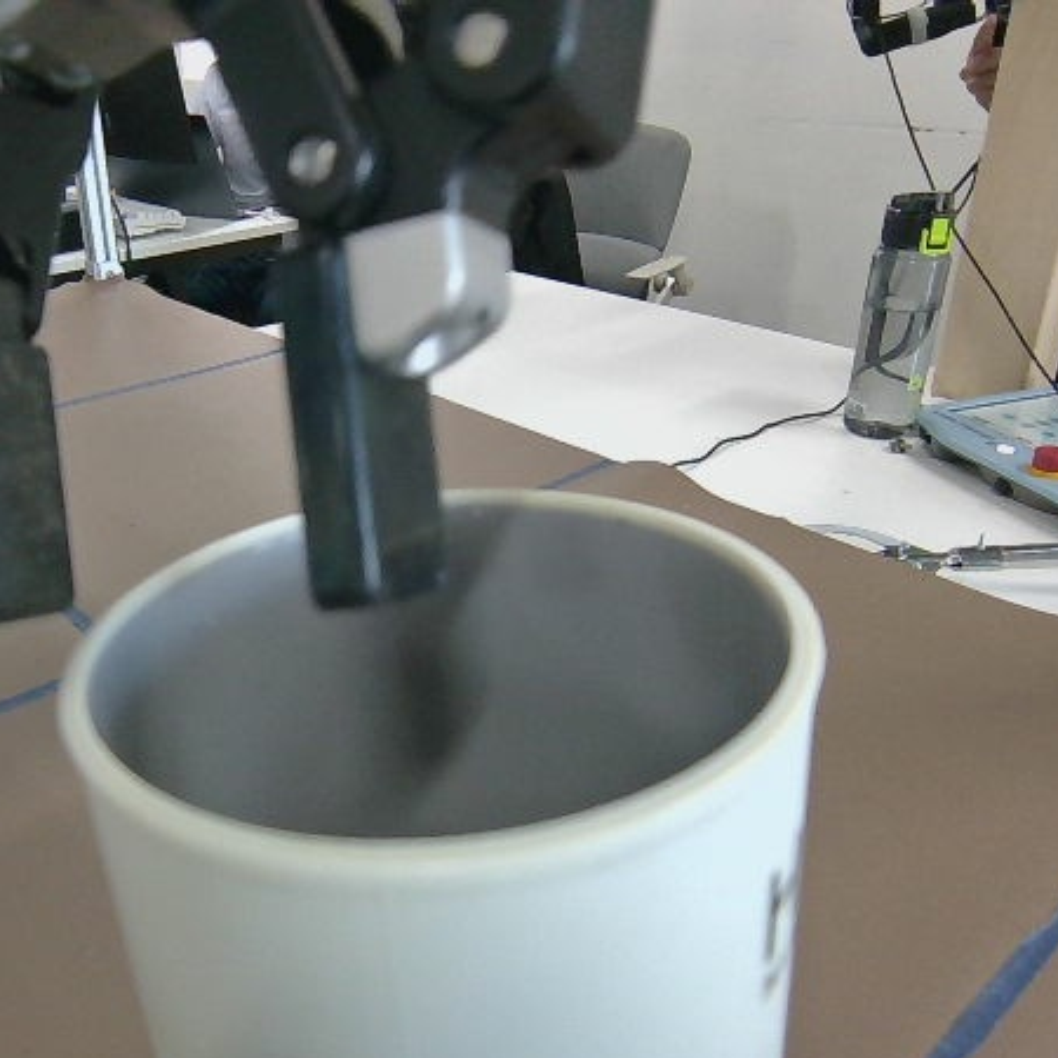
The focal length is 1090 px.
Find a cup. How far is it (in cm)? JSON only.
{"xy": [450, 852], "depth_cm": 8.6}
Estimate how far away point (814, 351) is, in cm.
136.2
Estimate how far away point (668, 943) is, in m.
0.094
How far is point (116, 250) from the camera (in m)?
1.335
